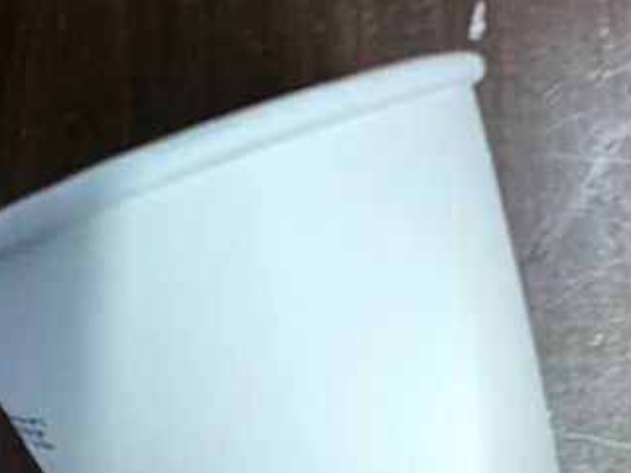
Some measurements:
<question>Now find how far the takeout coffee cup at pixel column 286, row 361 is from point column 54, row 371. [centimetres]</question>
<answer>roughly 2.5 centimetres</answer>
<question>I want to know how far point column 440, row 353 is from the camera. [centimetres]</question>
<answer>roughly 7.0 centimetres</answer>
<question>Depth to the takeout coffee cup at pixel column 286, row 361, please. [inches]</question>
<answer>roughly 2.5 inches</answer>
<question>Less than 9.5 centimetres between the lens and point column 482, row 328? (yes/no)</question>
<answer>yes</answer>
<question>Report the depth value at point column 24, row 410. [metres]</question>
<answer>roughly 0.069 metres</answer>
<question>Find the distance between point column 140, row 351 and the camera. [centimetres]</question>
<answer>roughly 6.2 centimetres</answer>
